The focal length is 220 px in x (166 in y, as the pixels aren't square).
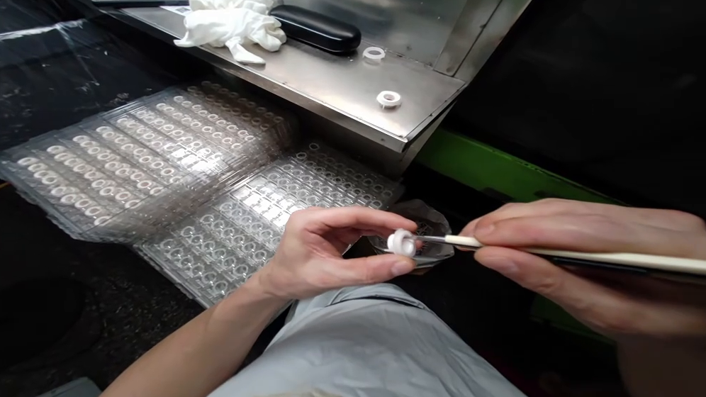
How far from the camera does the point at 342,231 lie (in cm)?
19.8

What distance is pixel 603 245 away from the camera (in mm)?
79

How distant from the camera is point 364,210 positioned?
6.16 inches

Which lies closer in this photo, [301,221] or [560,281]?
[560,281]

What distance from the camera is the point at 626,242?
75 millimetres

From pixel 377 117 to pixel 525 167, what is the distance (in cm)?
44.8

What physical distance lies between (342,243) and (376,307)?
19.7 cm

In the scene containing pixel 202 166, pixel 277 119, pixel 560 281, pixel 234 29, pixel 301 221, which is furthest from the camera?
pixel 277 119

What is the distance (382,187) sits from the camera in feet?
1.90

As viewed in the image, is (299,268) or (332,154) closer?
(299,268)

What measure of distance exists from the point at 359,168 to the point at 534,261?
1.699ft

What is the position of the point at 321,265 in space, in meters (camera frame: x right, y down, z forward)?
(-0.020, 0.058, 0.154)

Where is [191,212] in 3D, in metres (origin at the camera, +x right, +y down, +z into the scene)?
(-0.361, 0.038, 0.519)

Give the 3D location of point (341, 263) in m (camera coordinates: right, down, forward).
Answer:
(-0.007, 0.055, 0.150)

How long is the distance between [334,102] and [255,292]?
0.24m

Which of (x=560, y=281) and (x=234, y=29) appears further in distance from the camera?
(x=234, y=29)

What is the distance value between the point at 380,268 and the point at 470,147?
19.96 inches

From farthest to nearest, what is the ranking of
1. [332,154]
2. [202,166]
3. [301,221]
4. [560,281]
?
[332,154], [202,166], [301,221], [560,281]

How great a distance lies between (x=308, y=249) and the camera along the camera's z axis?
0.16m

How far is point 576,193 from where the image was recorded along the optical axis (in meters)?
0.48

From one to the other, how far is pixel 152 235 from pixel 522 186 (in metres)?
0.86

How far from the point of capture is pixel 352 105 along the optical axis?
22.6 cm

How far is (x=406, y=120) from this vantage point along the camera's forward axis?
220 mm
